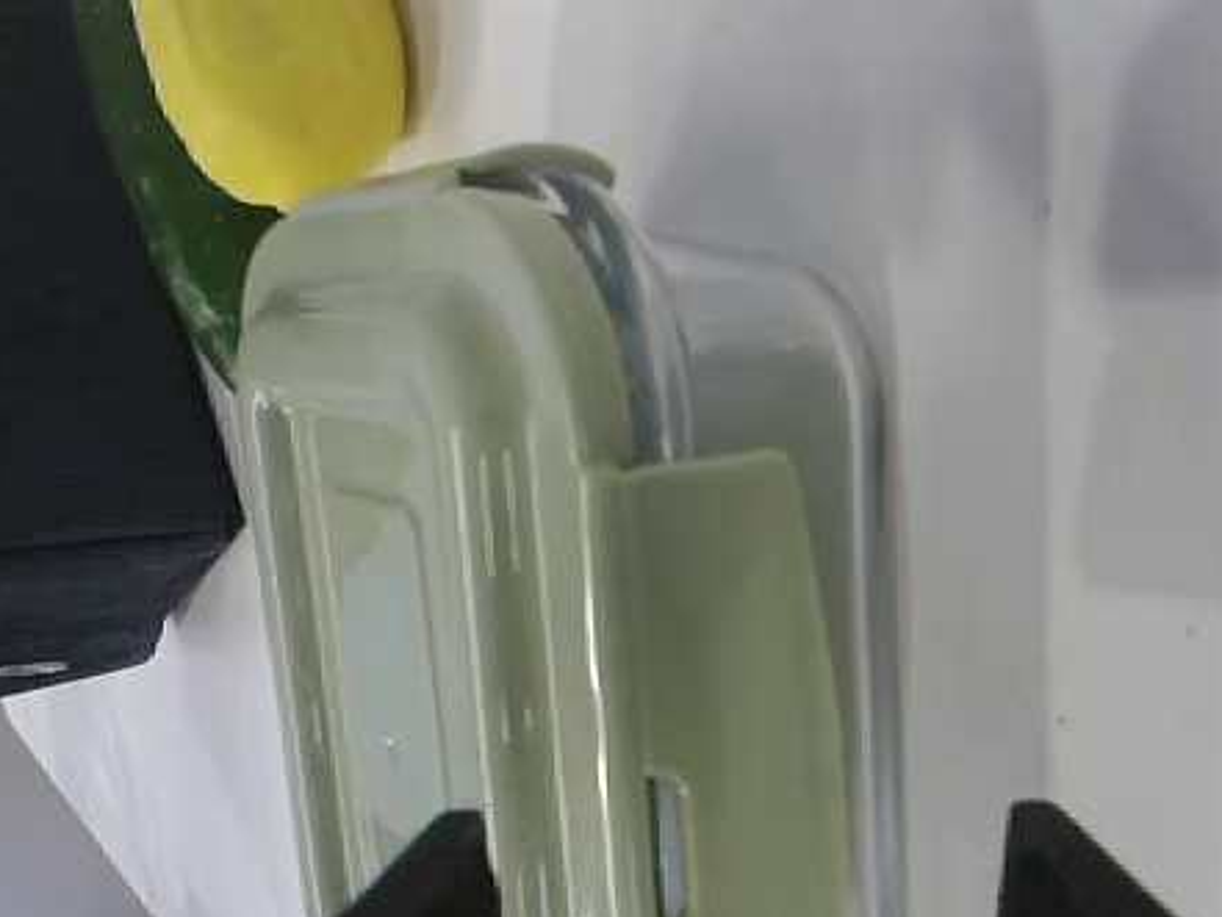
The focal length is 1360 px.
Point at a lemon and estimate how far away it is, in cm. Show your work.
Pixel: (278, 90)
Opposite edges: (162, 103), (403, 103)
Size in pixels = 403 − 162 = 241 px
Physical size ≈ 4.3 cm
Depth = focal length × physical size ÷ size in pixels = 1360 × 4.3 ÷ 241 = 24.3 cm
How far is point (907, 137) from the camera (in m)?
0.165
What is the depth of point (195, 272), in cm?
30.0
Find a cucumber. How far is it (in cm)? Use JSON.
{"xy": [203, 234], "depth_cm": 29.7}
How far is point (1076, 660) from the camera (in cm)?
16.0
